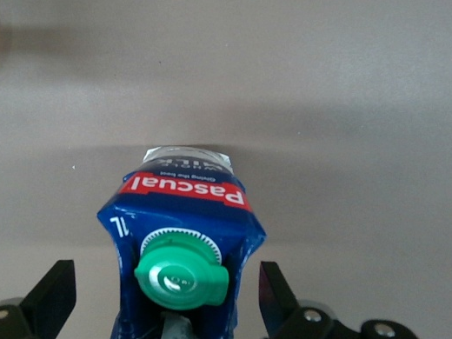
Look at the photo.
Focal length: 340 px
Please report the distance between the lens and the milk carton seen at (183, 249). [centimeters] Answer: approx. 12.4 centimetres
Across and up/down, how far is the milk carton seen at (183, 249) from where the TCP is pointing? [centimeters] Answer: 0.9 centimetres right, then 3.1 centimetres up
